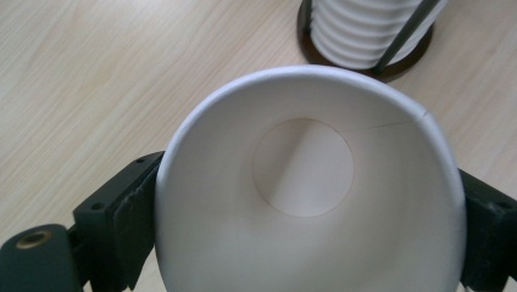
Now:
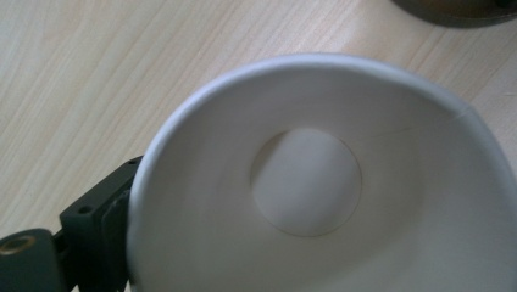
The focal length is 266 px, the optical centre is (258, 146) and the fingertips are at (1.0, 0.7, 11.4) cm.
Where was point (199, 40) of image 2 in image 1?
[191, 90]
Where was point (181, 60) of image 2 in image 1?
[177, 103]
